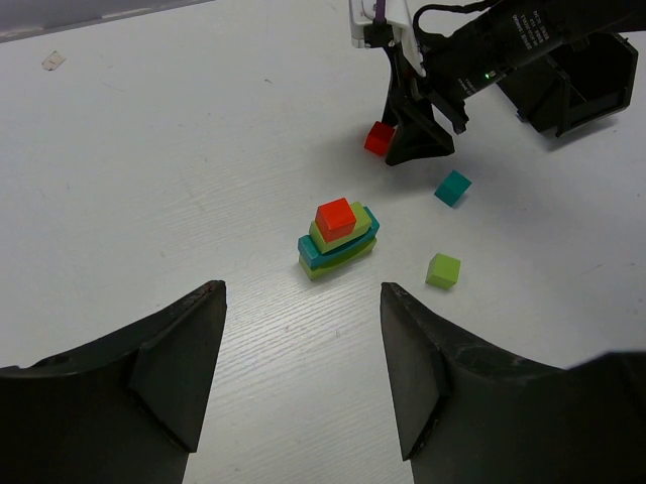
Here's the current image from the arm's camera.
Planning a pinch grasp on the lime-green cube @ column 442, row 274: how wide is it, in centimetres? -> The true width of the lime-green cube @ column 442, row 274 is 2.8 centimetres.
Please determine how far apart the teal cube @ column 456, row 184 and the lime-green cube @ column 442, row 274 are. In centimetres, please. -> A string stretched from the teal cube @ column 456, row 184 to the lime-green cube @ column 442, row 274 would measure 11.0 centimetres.
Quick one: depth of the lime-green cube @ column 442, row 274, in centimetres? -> Relative to the camera, the lime-green cube @ column 442, row 274 sits at a depth of 38.9 centimetres.
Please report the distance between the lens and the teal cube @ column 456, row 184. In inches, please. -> The teal cube @ column 456, row 184 sits 17.0 inches from the camera.
